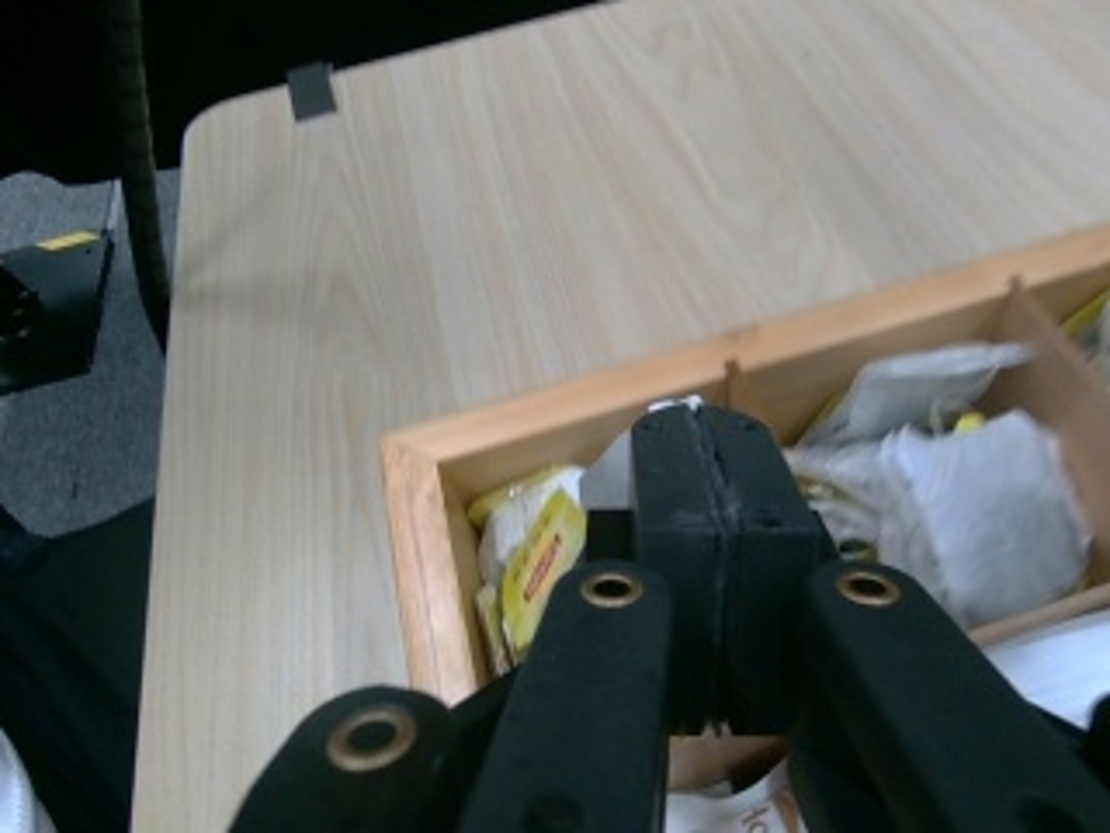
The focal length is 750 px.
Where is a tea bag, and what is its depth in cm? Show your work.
Position in the image: (917, 386)
Opposite edges: (816, 420), (1027, 349)
Apparent size = √((1027 - 816)² + (420 - 349)²) = 223 px
Physical size ≈ 4.9 cm
Distance from the camera = focal length · physical size / apparent size = 750 · 4.9 / 223 = 16.5 cm
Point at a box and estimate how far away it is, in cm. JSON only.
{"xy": [771, 369], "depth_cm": 16.9}
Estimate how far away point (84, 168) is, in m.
1.023
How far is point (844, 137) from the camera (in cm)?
32.2
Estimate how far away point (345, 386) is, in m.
0.272
